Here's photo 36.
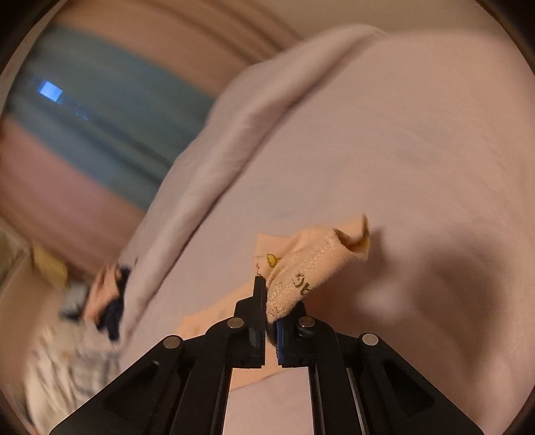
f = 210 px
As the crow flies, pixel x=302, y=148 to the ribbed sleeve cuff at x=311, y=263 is 9.0 in.
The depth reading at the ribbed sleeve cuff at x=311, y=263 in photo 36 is 3.5 in.
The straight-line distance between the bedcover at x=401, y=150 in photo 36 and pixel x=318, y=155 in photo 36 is 4.3 in.
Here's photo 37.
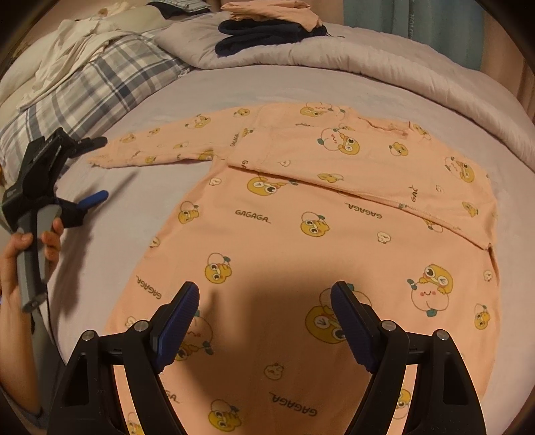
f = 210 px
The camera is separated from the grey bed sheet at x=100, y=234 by 7.8 in.
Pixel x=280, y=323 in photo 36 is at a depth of 3.3 in.
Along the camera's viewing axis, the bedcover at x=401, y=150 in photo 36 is 5.6 in out.
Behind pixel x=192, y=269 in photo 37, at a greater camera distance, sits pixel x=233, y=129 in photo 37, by 4.0 in.
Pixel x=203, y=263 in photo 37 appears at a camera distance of 6.1 in.
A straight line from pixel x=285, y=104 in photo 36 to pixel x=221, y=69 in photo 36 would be 33.7 in long.
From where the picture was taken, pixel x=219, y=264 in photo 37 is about 6.0 in away.
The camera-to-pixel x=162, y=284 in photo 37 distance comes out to 5.9 in.
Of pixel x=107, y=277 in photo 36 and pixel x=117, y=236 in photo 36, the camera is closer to pixel x=107, y=277 in photo 36.
